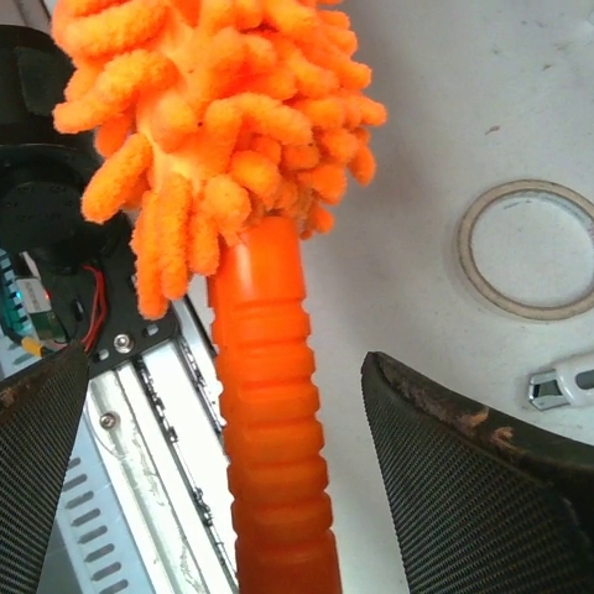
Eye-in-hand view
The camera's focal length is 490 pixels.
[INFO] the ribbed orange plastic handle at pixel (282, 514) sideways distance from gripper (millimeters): right: 13
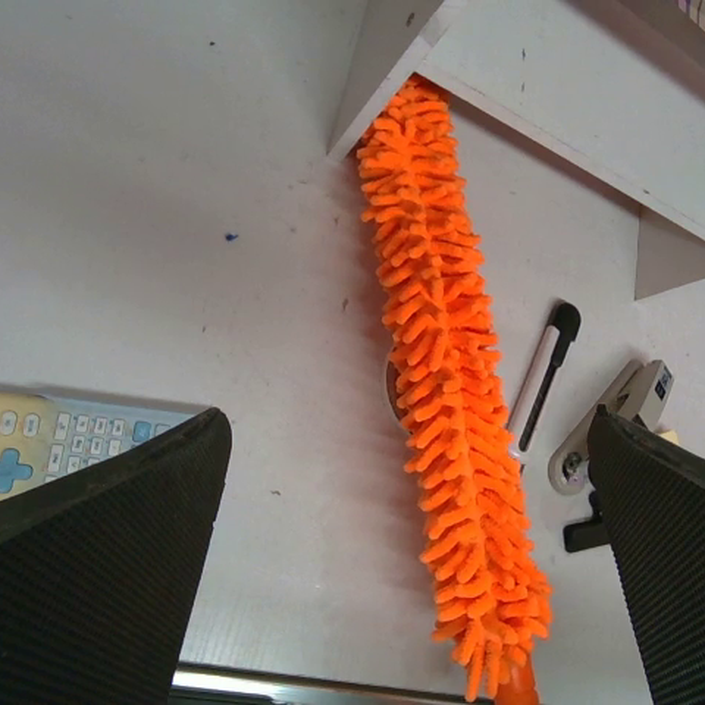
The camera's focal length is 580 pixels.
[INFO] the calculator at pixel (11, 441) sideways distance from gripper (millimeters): left: 201
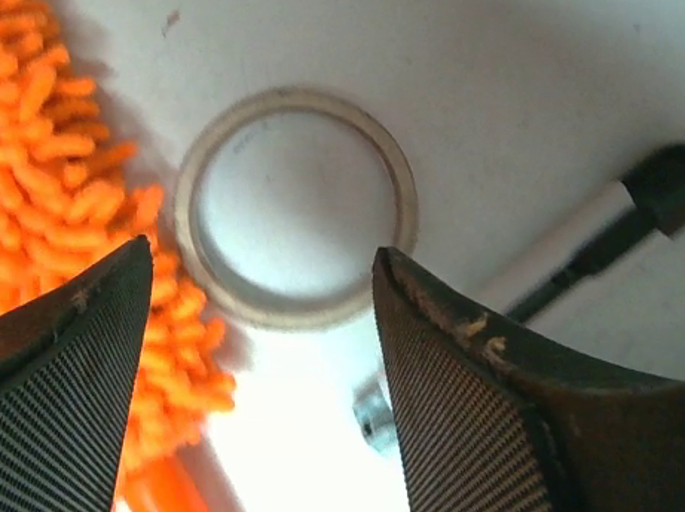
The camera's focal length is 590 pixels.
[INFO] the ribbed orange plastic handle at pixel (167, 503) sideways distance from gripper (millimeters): left: 35
